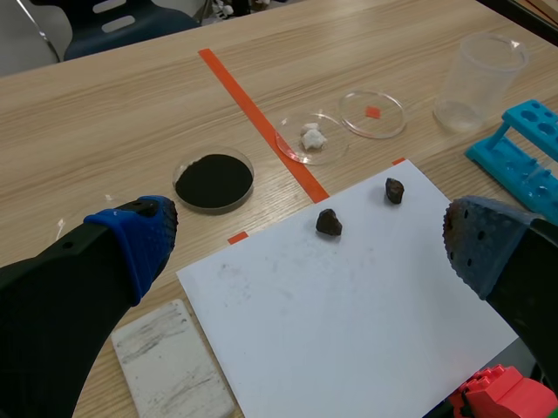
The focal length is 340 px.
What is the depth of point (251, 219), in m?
0.358
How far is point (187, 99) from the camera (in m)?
0.457
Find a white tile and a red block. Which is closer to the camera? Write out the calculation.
White tile: at (170, 366), depth ≈ 26.5 cm
Red block: at (506, 396), depth ≈ 23.4 cm
Compare the depths: 23.4 < 26.5
Closer: red block
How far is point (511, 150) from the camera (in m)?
0.414
